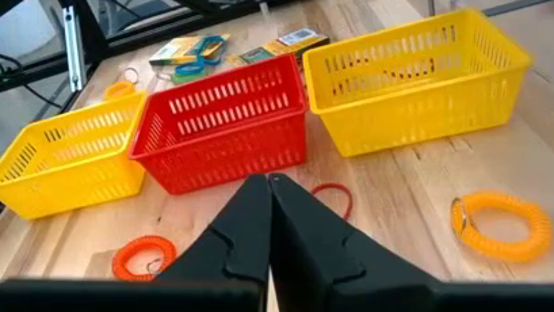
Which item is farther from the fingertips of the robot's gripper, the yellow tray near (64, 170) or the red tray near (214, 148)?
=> yellow tray
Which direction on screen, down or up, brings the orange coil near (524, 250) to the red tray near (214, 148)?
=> up
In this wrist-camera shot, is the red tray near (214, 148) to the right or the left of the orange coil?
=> left
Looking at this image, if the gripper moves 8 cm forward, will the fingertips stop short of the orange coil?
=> yes
